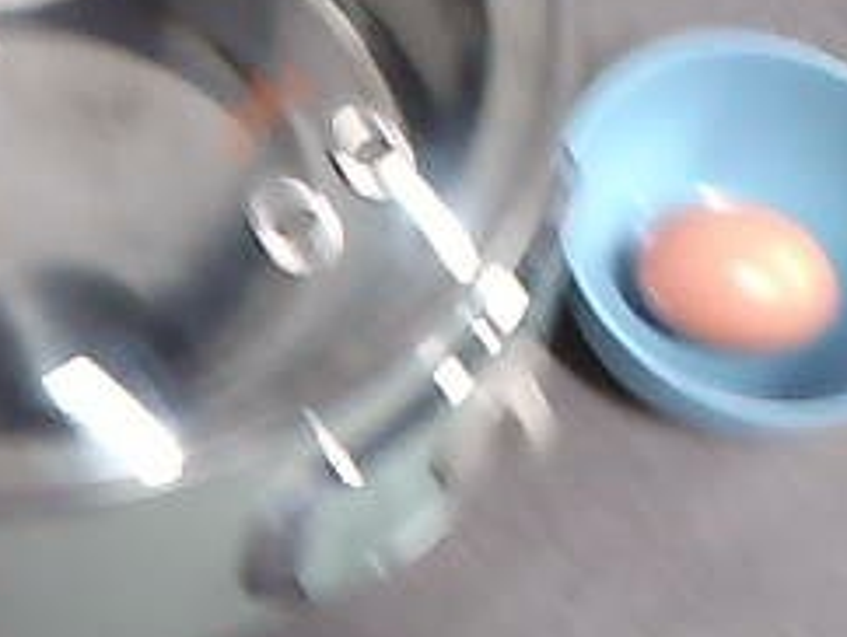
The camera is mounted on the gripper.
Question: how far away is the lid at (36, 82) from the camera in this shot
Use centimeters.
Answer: 40.9

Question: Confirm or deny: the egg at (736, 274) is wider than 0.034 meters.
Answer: Yes.

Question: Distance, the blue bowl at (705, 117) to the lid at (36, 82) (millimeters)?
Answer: 180

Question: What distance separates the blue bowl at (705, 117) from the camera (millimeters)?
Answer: 460

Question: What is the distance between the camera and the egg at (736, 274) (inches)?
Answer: 17.8

